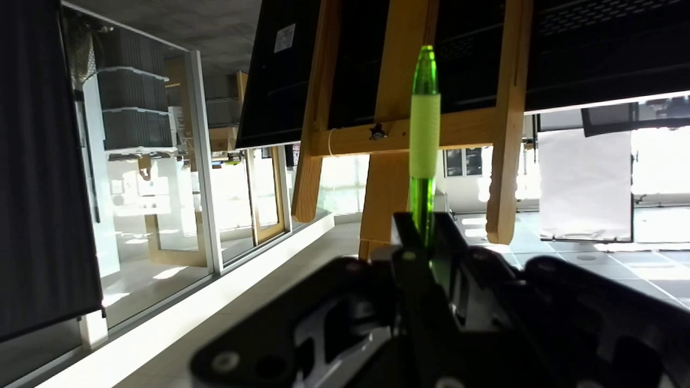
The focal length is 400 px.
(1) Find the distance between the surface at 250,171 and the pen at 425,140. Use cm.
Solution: around 496.5 centimeters
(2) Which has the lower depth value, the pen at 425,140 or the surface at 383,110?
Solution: the pen at 425,140
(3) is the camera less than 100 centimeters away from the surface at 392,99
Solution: yep
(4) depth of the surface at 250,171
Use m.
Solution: around 4.958 meters
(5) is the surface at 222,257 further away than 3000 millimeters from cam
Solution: yep
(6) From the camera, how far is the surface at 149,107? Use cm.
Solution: around 355.4 centimeters
